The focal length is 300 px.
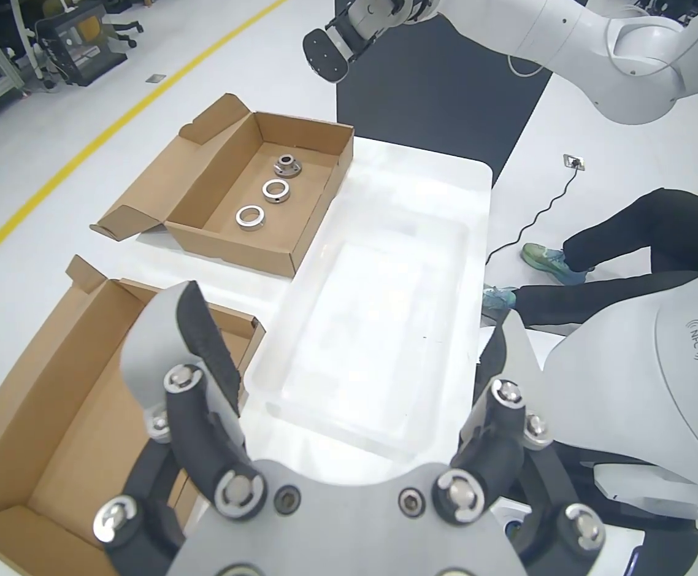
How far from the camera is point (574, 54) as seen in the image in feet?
1.197

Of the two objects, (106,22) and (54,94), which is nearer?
(54,94)

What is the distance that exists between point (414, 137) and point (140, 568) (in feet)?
4.631

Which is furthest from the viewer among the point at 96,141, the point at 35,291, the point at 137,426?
the point at 96,141

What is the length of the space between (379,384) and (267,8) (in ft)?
13.358

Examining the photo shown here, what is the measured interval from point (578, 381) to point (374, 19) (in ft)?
1.598

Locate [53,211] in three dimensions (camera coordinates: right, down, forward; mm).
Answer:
(-1600, -418, 1494)

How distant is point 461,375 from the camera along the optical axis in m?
0.394

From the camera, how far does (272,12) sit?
9.504 feet

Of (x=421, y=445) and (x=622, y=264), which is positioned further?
(x=622, y=264)

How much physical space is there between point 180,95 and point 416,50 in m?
1.921

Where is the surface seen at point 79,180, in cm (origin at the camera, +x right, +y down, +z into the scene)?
(-156.1, -62.7, 161.5)

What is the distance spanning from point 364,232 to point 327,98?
201.1cm

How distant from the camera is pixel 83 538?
291mm

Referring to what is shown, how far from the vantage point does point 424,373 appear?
39.5 cm

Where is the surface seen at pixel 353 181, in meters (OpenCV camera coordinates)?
(0.009, -0.212, 0.587)

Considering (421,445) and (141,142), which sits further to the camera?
(141,142)

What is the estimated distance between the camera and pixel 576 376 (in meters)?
0.348

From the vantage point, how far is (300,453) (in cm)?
34.4

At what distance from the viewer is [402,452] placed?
346 millimetres

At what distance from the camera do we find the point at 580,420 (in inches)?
12.91

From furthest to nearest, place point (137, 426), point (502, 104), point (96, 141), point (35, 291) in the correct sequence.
point (96, 141)
point (35, 291)
point (502, 104)
point (137, 426)

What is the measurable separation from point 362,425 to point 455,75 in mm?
1152
